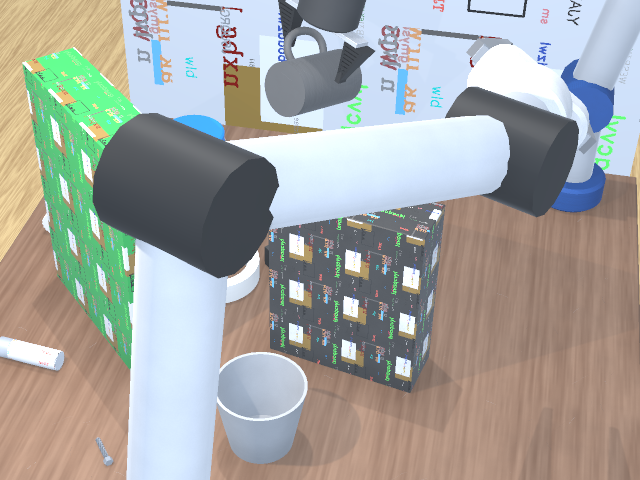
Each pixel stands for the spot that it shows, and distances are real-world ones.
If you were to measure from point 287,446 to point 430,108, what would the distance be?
0.70 metres

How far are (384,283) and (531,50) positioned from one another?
23.37 inches

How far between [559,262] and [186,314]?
820 millimetres

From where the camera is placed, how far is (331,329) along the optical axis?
3.857ft

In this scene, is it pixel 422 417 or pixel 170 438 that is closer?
pixel 170 438

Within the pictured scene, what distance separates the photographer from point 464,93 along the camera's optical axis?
74.9 centimetres

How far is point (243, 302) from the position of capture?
1.29m

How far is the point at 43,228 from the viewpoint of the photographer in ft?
4.55

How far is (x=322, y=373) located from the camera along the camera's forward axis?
3.951 ft

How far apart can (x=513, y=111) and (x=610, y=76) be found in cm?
63.5

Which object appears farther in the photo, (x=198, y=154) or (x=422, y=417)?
(x=422, y=417)

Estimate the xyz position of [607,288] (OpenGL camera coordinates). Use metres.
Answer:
(0.330, -0.056, -1.319)

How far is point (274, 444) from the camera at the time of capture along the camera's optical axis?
108.6 centimetres

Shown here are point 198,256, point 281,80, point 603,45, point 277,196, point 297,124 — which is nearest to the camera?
point 198,256

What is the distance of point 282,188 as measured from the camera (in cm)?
61.1

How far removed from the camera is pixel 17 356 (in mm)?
1197

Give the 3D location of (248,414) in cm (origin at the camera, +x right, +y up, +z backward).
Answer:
(-7.1, -17.4, -114.8)
